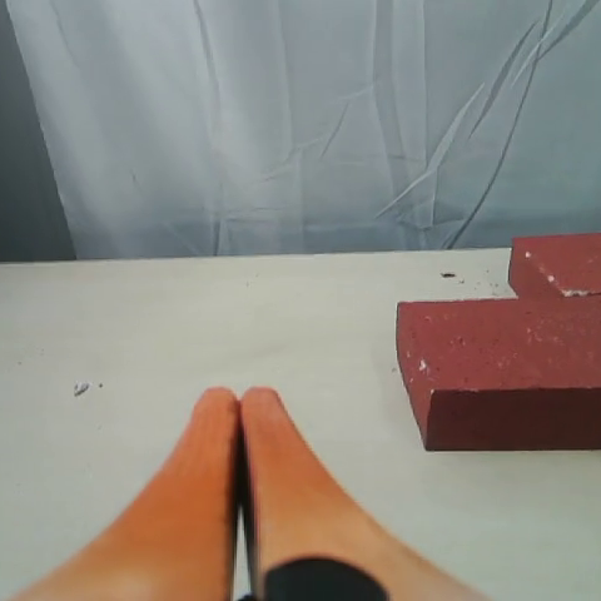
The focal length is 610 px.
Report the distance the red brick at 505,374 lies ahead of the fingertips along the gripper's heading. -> approximately 24.9 cm
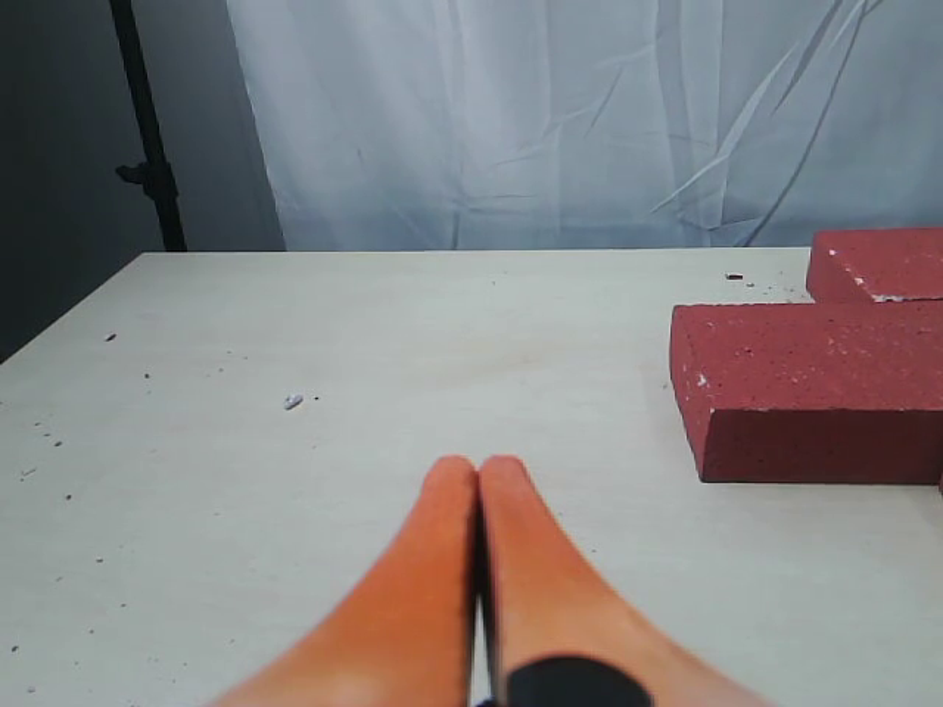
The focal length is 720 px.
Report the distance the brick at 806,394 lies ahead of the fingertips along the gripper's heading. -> approximately 25.2 cm
